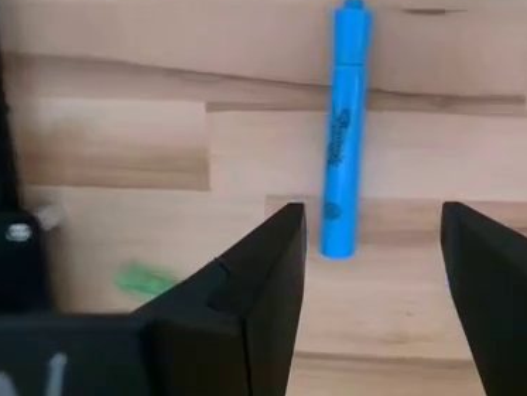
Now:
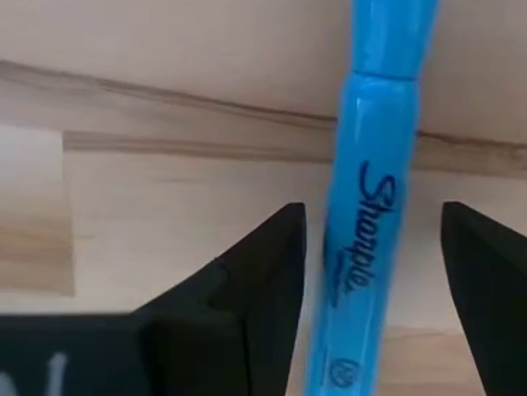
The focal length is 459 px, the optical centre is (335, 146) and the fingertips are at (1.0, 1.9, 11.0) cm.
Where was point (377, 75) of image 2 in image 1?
[346, 64]
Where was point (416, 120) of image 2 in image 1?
[365, 84]
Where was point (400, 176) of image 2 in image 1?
[359, 111]
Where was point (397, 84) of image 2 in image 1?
[355, 67]
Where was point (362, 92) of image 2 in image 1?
[340, 73]
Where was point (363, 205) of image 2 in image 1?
[337, 122]
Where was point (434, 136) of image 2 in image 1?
[390, 93]
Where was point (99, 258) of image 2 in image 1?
[224, 167]
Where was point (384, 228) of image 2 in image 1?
[348, 132]
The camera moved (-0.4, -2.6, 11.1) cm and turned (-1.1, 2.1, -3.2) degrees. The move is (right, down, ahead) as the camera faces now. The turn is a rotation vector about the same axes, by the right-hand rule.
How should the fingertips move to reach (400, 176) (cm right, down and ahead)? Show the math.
Match in image 1: (359, 111)
Lens distortion: small
Corrected for the turn = (359, 111) rotated by (1.1, -2.1, 3.2) degrees = (344, 103)
Shift in y = 103 - 176 = -73 px
Pixels from centre = 103 - 146 = -43 px
Depth = (focal length * move down - pixels from centre * move ahead) / shift = (459 * (-2.6) - (-43) * 11.1) / (-73) = (-1193.4 - (-477.3)) / (-73) = -716.1 / (-73) = 9.8 cm
Right of the camera = (x - centre x) * depth / focal length = (400 - 335) * 9.8 / 459 = 1.4 cm
Down from the camera = (y - centre y) * depth / focal length = (176 - 146) * 9.8 / 459 = 0.6 cm
Offset = (right, down, depth) - fingertips = (1.4, 0.6, 9.8) - (1.0, 1.9, 11.0) = (0.4, -1.3, -1.2) cm
Between the fingers? maybe
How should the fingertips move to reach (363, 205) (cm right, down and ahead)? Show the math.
Match in image 1: (337, 122)
Lens distortion: small
Corrected for the turn = (337, 122) rotated by (1.1, -2.1, 3.2) degrees = (322, 113)
Shift in y = 113 - 205 = -92 px
Pixels from centre = 113 - 146 = -33 px
Depth = (focal length * move down - pixels from centre * move ahead) / shift = (459 * (-2.6) - (-33) * 11.1) / (-92) = (-1193.4 - (-366.3)) / (-92) = -827.1 / (-92) = 9.0 cm
Right of the camera = (x - centre x) * depth / focal length = (363 - 335) * 9.0 / 459 = 0.5 cm
Down from the camera = (y - centre y) * depth / focal length = (205 - 146) * 9.0 / 459 = 1.2 cm
Offset = (right, down, depth) - fingertips = (0.5, 1.2, 9.0) - (1.0, 1.9, 11.0) = (-0.5, -0.7, -2.0) cm
Between the fingers? maybe
